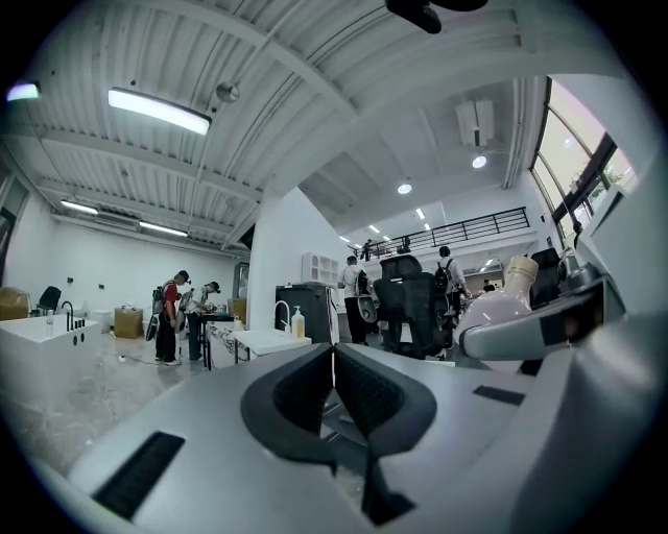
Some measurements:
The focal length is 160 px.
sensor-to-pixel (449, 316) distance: 112 cm.
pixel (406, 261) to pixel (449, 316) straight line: 63 cm.
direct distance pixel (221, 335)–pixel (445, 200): 835 cm.
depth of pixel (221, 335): 154 cm.
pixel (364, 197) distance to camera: 729 cm.
